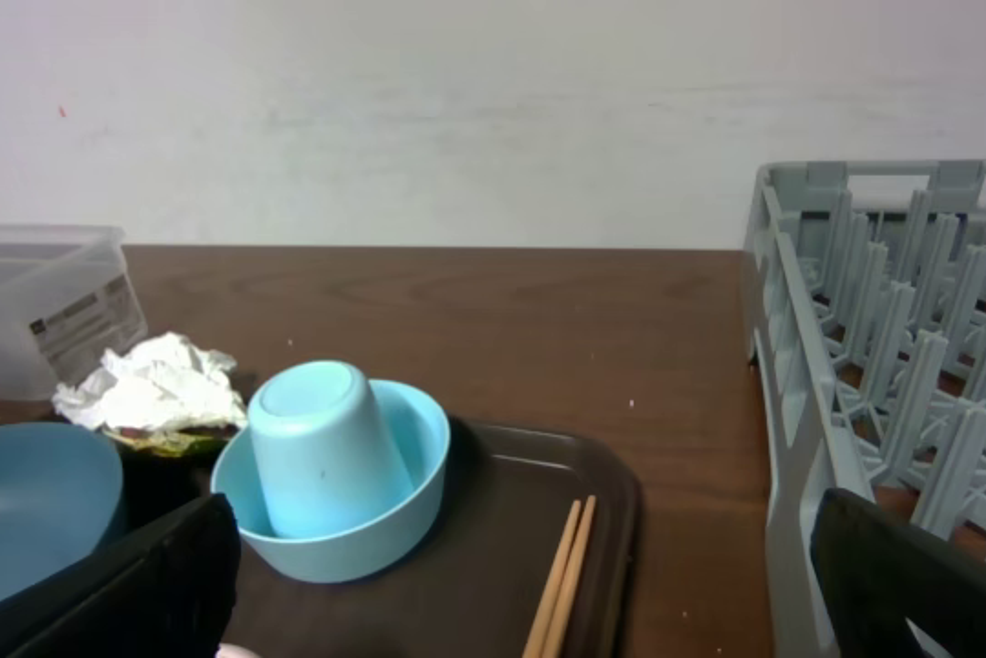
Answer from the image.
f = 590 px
Question: Determine the vector, in centimeters, from the camera's origin to the pale blue-white cup, with components along x right, y up, z forward.
Answer: (-8.0, -6.5, 26.4)

